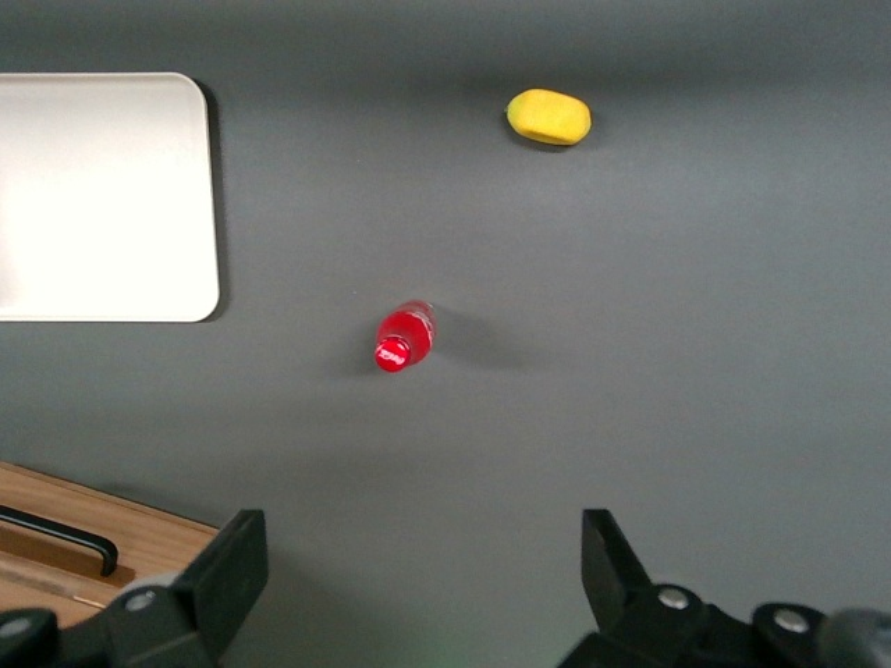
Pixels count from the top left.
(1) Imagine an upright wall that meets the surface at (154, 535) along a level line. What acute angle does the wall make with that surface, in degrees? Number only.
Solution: 11
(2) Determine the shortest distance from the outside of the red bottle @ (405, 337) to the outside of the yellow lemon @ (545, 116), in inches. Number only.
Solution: 8
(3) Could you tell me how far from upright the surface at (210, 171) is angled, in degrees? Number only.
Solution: 90
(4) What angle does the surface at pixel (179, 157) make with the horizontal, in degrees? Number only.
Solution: 0
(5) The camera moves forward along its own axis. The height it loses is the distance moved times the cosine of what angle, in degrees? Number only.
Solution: 10
